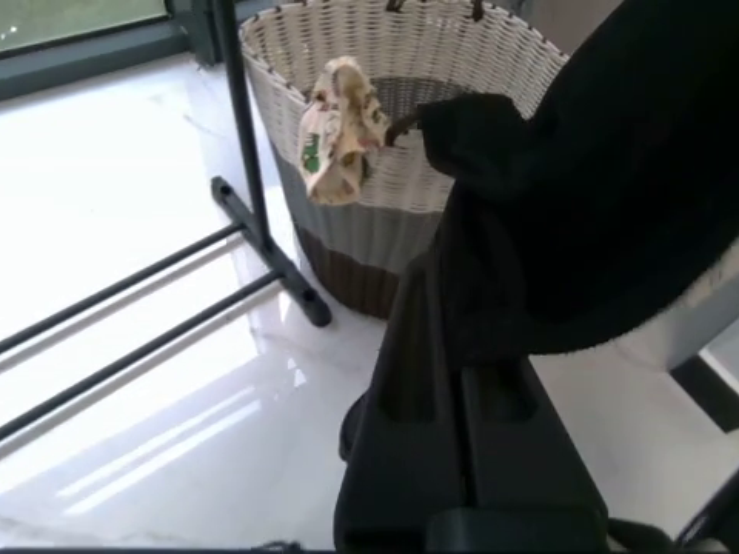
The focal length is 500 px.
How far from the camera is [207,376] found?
2.797 ft

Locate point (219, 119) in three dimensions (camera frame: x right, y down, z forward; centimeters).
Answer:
(-34.6, -36.6, 118.1)

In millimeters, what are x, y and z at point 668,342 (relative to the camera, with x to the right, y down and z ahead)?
(634, 139, 1026)

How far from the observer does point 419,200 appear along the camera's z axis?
2.209 feet

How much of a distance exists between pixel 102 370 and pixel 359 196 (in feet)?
1.745

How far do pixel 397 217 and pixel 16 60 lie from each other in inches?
39.49

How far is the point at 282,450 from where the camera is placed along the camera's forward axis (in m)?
0.807

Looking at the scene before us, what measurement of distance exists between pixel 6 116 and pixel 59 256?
0.405m

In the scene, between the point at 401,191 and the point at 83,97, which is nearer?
the point at 401,191

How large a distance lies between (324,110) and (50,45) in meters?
0.971

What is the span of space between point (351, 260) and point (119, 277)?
0.443m

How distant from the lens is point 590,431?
91.3cm

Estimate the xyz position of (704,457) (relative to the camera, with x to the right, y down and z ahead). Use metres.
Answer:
(0.617, 0.334, 0.886)

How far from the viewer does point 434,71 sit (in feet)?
2.765

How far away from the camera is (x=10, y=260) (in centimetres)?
93.5

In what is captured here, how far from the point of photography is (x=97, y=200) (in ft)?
3.358

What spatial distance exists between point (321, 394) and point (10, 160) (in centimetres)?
81.3

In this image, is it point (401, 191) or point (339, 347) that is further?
point (339, 347)

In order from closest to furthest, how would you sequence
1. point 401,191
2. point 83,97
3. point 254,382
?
1. point 401,191
2. point 254,382
3. point 83,97

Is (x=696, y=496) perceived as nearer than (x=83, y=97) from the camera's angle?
Yes

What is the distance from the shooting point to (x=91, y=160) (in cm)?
108.0

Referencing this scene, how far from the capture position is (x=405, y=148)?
0.592 metres

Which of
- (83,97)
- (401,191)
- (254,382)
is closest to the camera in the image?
(401,191)
